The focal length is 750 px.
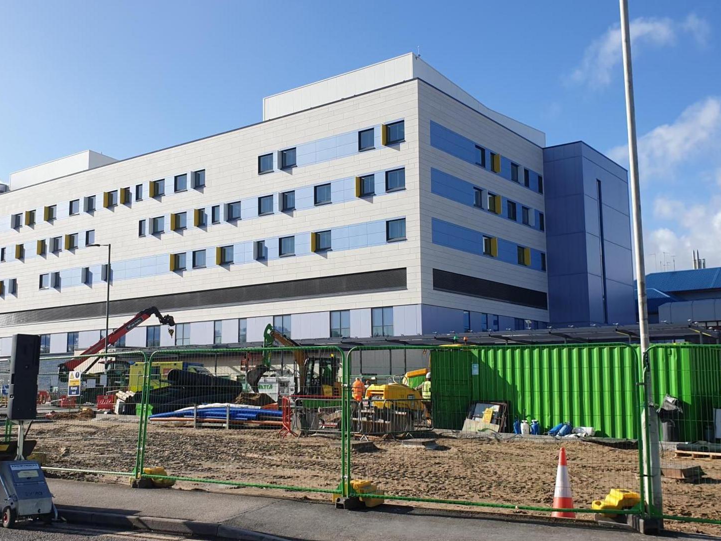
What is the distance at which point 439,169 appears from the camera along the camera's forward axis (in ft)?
147

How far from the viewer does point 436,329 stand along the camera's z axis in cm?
4327

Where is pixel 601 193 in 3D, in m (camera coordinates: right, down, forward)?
(17.55, -5.61, 55.50)

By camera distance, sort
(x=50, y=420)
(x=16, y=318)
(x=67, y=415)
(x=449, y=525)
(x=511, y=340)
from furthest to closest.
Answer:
(x=16, y=318) → (x=511, y=340) → (x=50, y=420) → (x=67, y=415) → (x=449, y=525)

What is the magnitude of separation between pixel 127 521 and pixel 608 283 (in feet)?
165

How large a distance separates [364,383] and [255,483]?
18.1 m

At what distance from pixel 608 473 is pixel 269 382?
1618 centimetres

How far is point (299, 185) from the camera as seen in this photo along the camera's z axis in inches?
1896

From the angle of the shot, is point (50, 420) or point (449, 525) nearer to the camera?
point (449, 525)

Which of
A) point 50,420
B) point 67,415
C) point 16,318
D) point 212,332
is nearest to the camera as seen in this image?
point 67,415

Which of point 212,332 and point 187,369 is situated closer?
point 187,369

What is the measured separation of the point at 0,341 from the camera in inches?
2509

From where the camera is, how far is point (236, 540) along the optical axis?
8.77 metres

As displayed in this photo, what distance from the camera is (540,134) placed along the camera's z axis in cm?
6339

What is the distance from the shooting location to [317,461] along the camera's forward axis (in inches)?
629

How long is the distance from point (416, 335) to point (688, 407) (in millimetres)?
23101

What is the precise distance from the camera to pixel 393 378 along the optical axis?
30935mm

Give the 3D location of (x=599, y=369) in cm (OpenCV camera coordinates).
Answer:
(646, 269, 2064)

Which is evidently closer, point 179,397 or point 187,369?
point 179,397

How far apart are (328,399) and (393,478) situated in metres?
5.88

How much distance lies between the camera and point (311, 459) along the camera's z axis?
16.3m

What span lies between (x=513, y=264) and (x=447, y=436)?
3111 centimetres

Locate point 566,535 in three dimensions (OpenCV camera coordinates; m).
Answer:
(2.33, 3.01, 8.63)
